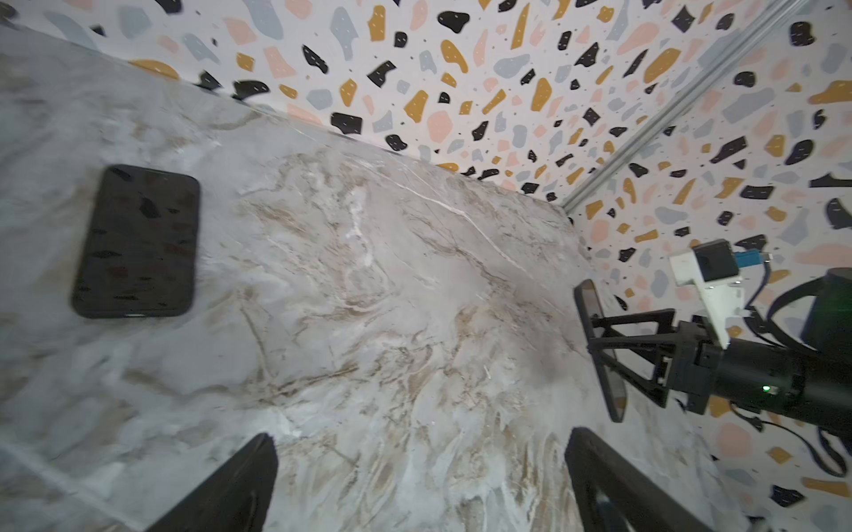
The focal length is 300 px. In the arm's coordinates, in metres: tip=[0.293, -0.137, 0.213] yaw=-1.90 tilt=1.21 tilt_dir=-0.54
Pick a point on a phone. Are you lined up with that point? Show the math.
Phone: at (137, 263)
Spot straight below the gripper: (287, 510)
Error right in the image ≈ -0.166 m
Error up in the image ≈ 0.156 m
Image right, in the arm's axes = (cos(yaw), sin(yaw)) = (cos(-1.90), sin(-1.90)) = (-0.323, -0.946)
Image up, in the arm's axes = (-sin(yaw), cos(yaw)) = (0.946, -0.323)
Move = error right × image right + error up × image up = -0.166 × (-0.323, -0.946) + 0.156 × (0.946, -0.323) = (0.201, 0.107) m
New position = tip + move = (0.293, -0.137) + (0.201, 0.107) = (0.494, -0.030) m
Length of the move = √(0.201² + 0.107²) = 0.228 m
Lined up (within 0.02 m)? 0.228 ≥ 0.02, so no
